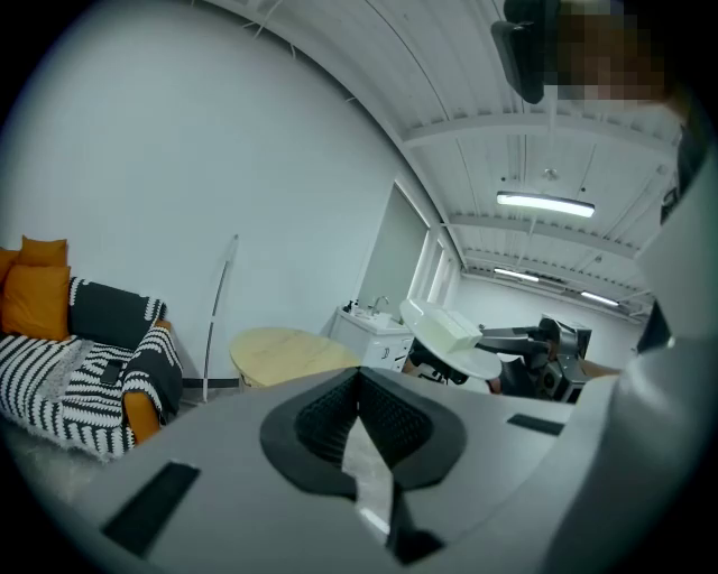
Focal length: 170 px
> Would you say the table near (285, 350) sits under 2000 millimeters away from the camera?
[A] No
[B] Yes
[B] Yes
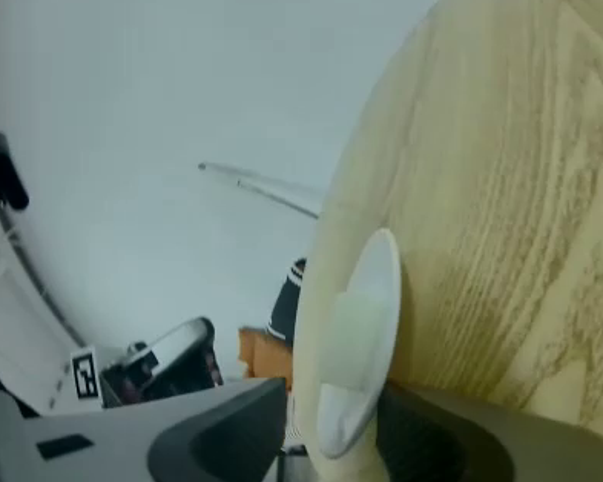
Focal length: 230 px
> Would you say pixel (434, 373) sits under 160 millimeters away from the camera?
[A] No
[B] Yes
[B] Yes
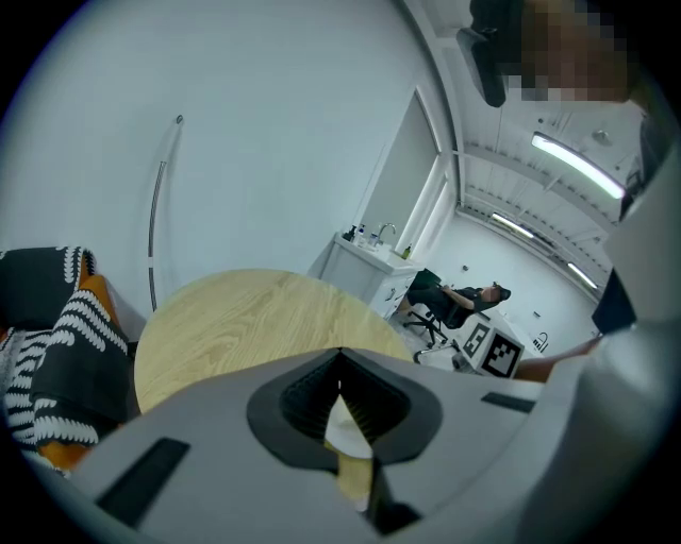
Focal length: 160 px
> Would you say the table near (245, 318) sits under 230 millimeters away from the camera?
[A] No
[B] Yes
[A] No
